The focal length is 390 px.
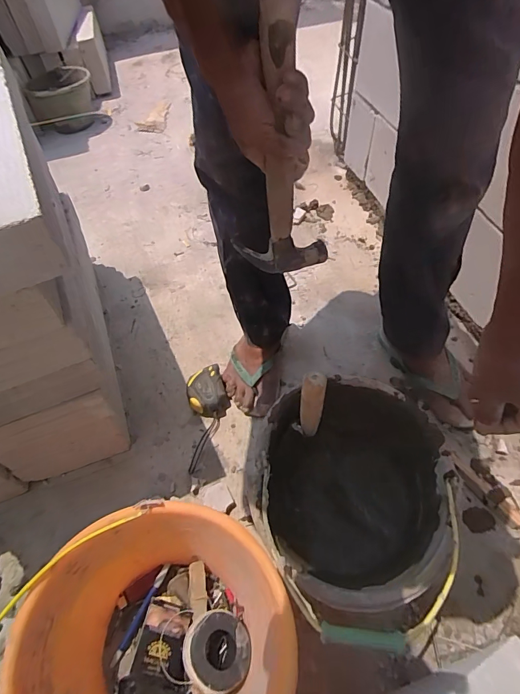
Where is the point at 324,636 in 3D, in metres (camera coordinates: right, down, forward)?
(0.063, 0.287, 0.391)

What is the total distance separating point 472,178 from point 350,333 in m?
0.435

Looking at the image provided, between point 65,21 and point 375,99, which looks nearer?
point 375,99

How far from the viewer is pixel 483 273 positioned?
822 mm

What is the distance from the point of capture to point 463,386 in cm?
76.6

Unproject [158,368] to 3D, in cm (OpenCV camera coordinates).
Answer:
(-22.8, 4.8, 85.9)

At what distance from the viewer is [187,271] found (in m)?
1.031

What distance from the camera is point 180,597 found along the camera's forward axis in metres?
0.591

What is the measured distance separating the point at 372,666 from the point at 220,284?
798mm

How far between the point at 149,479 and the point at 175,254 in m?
0.619

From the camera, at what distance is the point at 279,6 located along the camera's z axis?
0.382m

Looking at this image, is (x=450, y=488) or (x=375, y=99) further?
(x=375, y=99)

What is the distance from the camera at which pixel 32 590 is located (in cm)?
42.3

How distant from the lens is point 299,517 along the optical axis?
0.596m

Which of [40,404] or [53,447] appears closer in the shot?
[40,404]

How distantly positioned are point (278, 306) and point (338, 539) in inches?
16.54

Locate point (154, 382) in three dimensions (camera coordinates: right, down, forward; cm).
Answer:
(-23.0, 7.7, 83.5)

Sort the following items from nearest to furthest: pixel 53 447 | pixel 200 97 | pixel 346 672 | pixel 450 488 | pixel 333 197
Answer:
pixel 200 97, pixel 450 488, pixel 346 672, pixel 53 447, pixel 333 197

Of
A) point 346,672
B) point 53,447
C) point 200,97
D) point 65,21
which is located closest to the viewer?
point 200,97

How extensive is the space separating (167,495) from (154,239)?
724 millimetres

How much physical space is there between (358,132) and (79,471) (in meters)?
1.112

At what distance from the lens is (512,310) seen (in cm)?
39.4

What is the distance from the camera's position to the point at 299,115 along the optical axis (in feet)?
1.395
